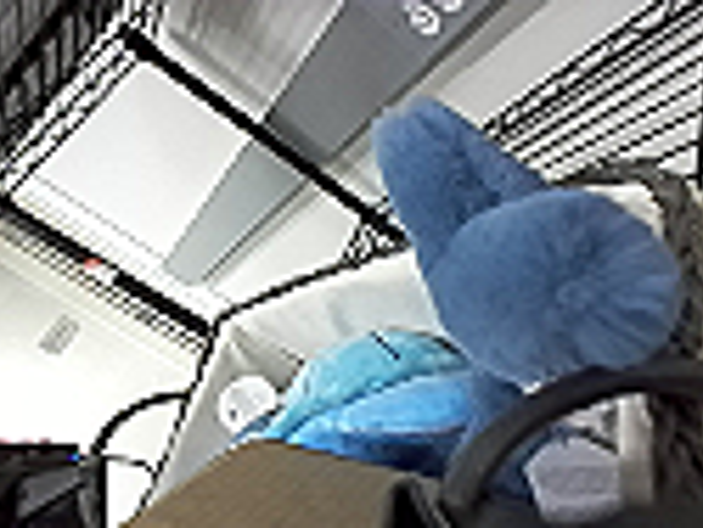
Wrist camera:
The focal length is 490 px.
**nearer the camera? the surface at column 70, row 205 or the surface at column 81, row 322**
surface at column 70, row 205

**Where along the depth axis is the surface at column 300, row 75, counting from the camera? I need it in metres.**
0.70

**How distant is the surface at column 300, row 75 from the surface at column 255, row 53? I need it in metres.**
0.09

